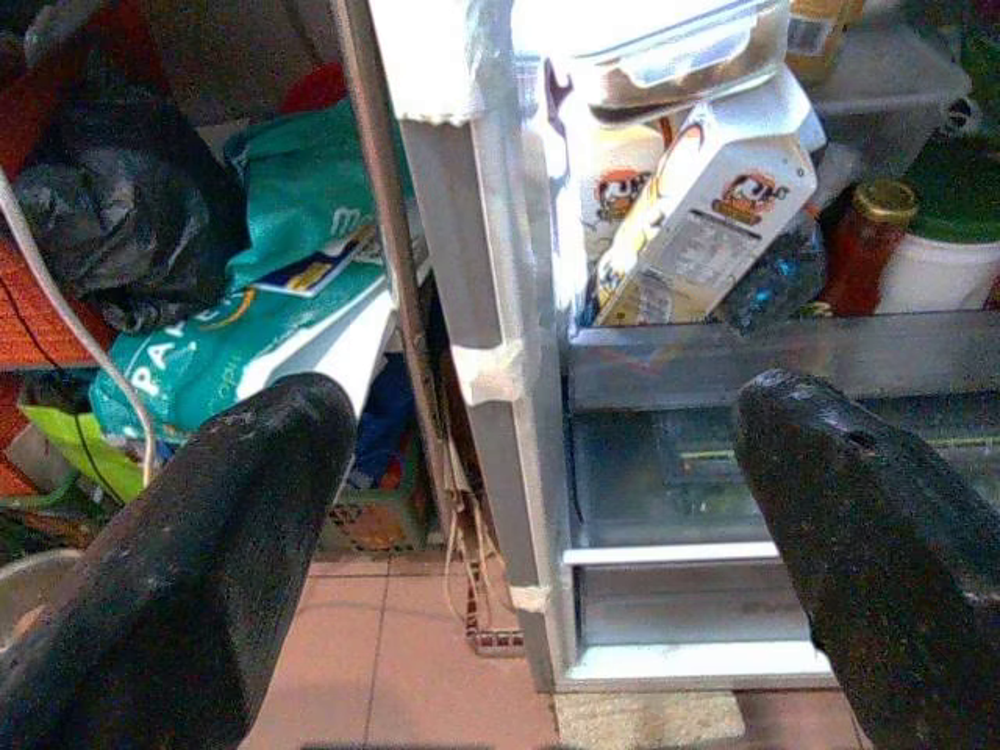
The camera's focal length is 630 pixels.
Do you know how wide the red-lidded jar at (880, 214) is?
A: 0.02 meters
B: 0.01 meters
C: 0.04 meters
D: 0.07 meters
=> C
Guess the length of the red-lidded jar at (880, 214).
A: 0.36 meters
B: 0.05 meters
C: 0.19 meters
D: 0.10 meters
=> D
Let me know the depth of the red-lidded jar at (880, 214).
A: 1.30 meters
B: 0.39 meters
C: 0.71 meters
D: 2.39 meters
=> B
